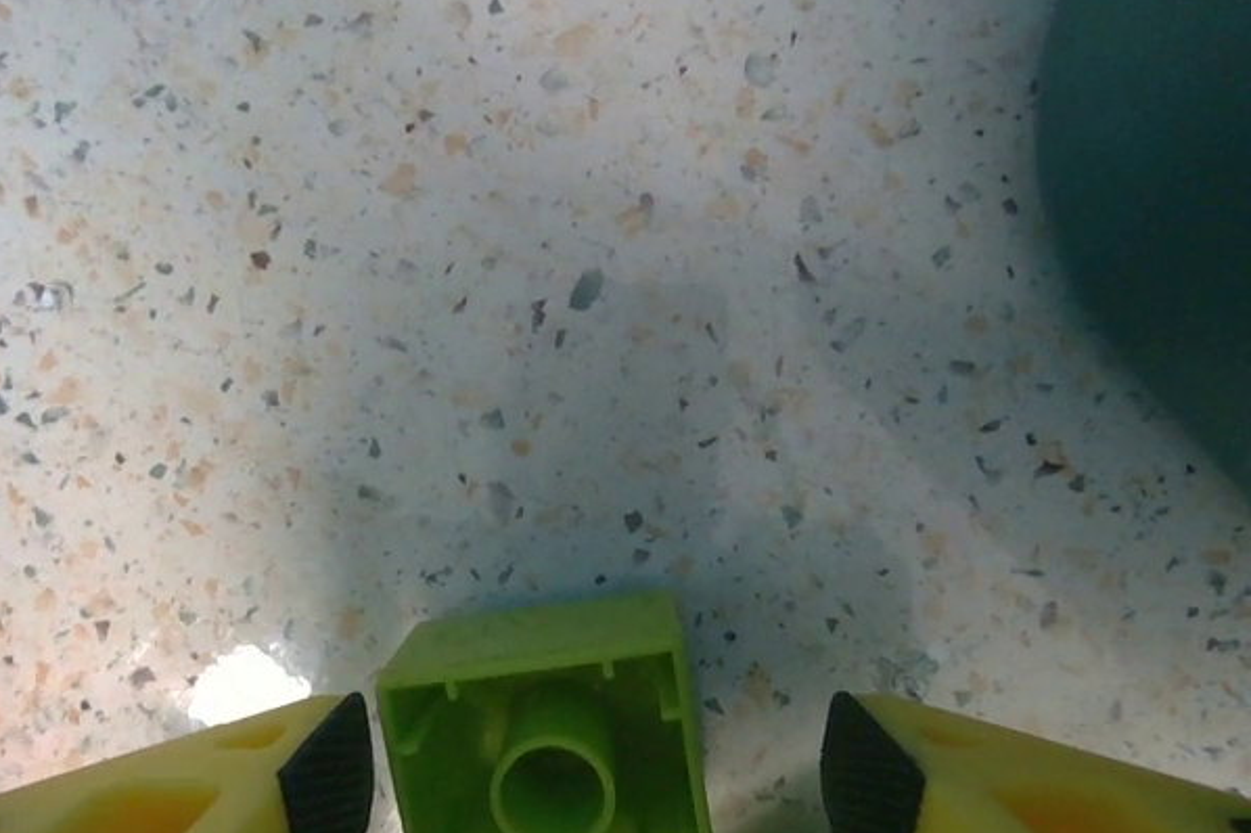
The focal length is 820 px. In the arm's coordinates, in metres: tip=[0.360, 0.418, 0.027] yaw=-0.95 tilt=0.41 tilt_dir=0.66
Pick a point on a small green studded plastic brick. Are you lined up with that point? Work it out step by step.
Small green studded plastic brick: at (536, 725)
Going straight down, the gripper lands at: (596, 735)
Error right in the picture ≈ -0.006 m
Error up in the picture ≈ 0.004 m
Picture right, in the arm's axes = (cos(yaw), sin(yaw)) = (cos(-0.95), sin(-0.95)) = (0.582, -0.813)
Picture up, in the arm's axes = (-sin(yaw), cos(yaw)) = (0.813, 0.582)
Move = error right × picture right + error up × picture up = -0.006 × (0.582, -0.813) + 0.004 × (0.813, 0.582) = (0.000, 0.007) m
Goal = tip + move = (0.360, 0.418) + (0.000, 0.007) = (0.360, 0.425) m
Length of the move = √(0.000² + 0.007²) = 0.007 m
Lined up (within 0.02 m)? 0.007 < 0.02, so yes
